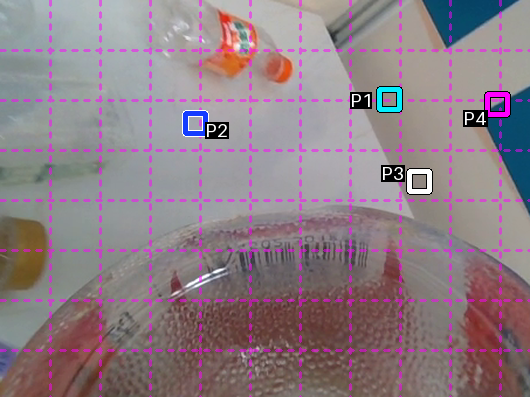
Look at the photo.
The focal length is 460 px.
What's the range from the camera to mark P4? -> 0.614 meters
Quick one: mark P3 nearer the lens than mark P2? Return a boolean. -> false
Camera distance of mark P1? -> 0.725 meters
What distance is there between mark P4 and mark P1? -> 0.169 meters
